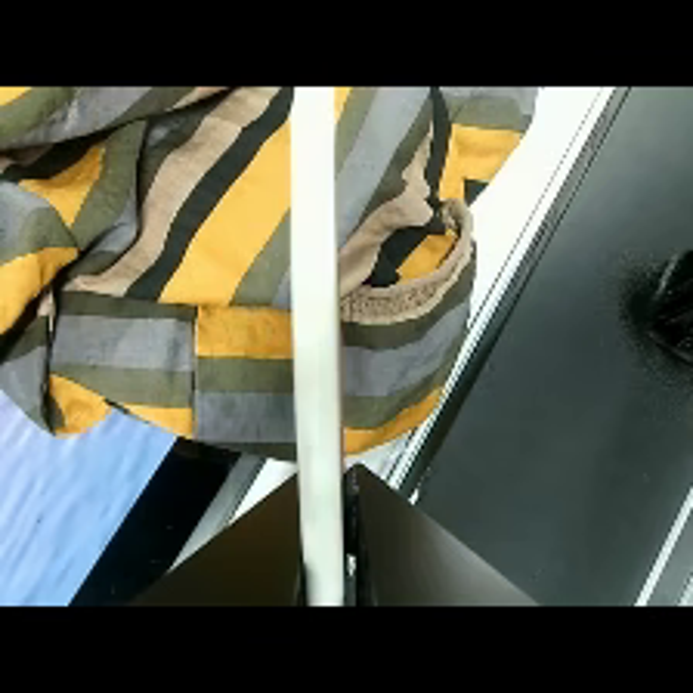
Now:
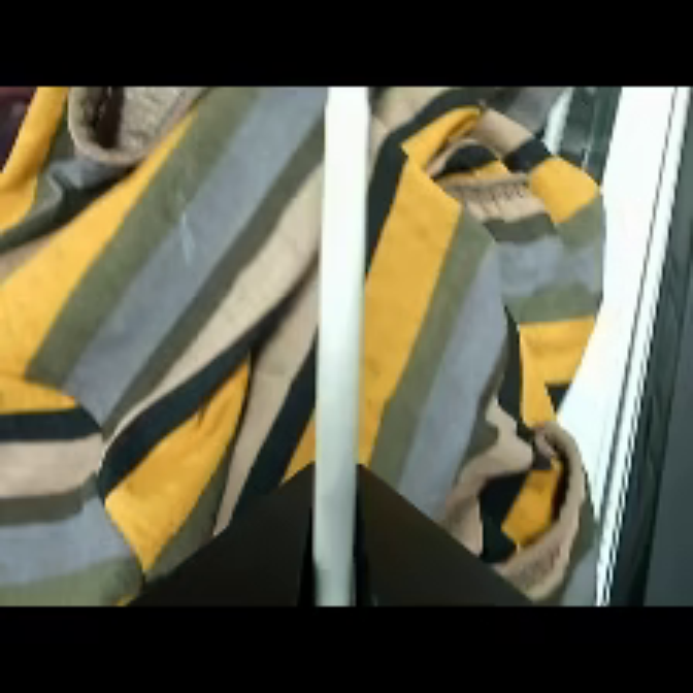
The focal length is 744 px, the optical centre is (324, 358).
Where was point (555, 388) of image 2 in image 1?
[471, 182]
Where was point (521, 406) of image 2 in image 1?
[440, 185]
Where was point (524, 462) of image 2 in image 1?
[423, 219]
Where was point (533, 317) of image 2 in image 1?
[467, 119]
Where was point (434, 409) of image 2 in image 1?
[359, 153]
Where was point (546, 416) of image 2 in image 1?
[456, 197]
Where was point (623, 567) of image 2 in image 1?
[489, 338]
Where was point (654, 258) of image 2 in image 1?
[591, 104]
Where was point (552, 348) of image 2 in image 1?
[477, 149]
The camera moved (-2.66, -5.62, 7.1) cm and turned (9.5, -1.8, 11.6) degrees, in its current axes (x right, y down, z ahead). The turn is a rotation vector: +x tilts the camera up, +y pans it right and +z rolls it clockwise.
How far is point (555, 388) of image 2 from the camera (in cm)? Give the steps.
In image 1: (471, 182)
Lens distortion: small
Corrected for the turn = (471, 182) rotated by (-9.5, 1.8, -11.6) degrees = (465, 280)
Disparity in y = 280 − 388 = -108 px
Pixels from centre = 280 − 358 = -78 px
Depth = (focal length × move down − pixels from centre × move ahead) ÷ disparity = (744 × (-5.62) − (-78) × 7.1) ÷ (-108) = (-4181.28 − (-553.8)) ÷ (-108) = -3627.48 ÷ (-108) = 33.6 cm
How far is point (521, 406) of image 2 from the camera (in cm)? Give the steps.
In image 1: (440, 185)
Lens distortion: small
Corrected for the turn = (440, 185) rotated by (-9.5, 1.8, -11.6) degrees = (436, 289)
Disparity in y = 289 − 406 = -117 px
Pixels from centre = 289 − 358 = -69 px
Depth = (focal length × move down − pixels from centre × move ahead) ÷ disparity = (744 × (-5.62) − (-69) × 7.1) ÷ (-117) = (-4181.28 − (-489.9)) ÷ (-117) = -3691.38 ÷ (-117) = 31.6 cm
